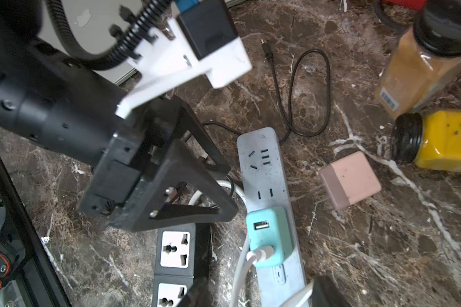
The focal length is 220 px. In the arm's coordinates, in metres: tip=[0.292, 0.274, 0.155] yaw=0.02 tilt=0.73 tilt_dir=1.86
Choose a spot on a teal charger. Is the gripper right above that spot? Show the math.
Teal charger: at (268, 237)
Spot straight below the gripper: (285, 261)
Gap right in the picture ≈ -0.012 m
Gap up in the picture ≈ 0.016 m
Picture right, in the arm's axes = (cos(yaw), sin(yaw)) = (cos(0.02), sin(0.02)) = (1.000, 0.020)
Picture up, in the arm's axes = (-sin(yaw), cos(yaw)) = (-0.020, 1.000)
Move = gap right · picture right + gap up · picture up = -0.012 · (1.000, 0.020) + 0.016 · (-0.020, 1.000) = (-0.012, 0.016) m
Target = tip + move = (0.292, 0.274) + (-0.012, 0.016) = (0.280, 0.290) m
Length of the move = √((-0.012)² + 0.016²) = 0.02000 m
Lined up (within 0.02 m)? 0.02000 ≥ 0.02, so no
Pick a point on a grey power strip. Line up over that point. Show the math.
Grey power strip: at (262, 160)
Spot straight below the gripper: (285, 261)
Gap right in the picture ≈ -0.028 m
Gap up in the picture ≈ 0.085 m
Picture right, in the arm's axes = (cos(yaw), sin(yaw)) = (cos(0.02), sin(0.02)) = (1.000, 0.020)
Picture up, in the arm's axes = (-sin(yaw), cos(yaw)) = (-0.020, 1.000)
Move = gap right · picture right + gap up · picture up = -0.028 · (1.000, 0.020) + 0.085 · (-0.020, 1.000) = (-0.030, 0.084) m
Target = tip + move = (0.292, 0.274) + (-0.030, 0.084) = (0.262, 0.358) m
Length of the move = √((-0.030)² + 0.084²) = 0.089 m
Lined up before the move (within 0.02 m)? 0.089 ≥ 0.02, so no
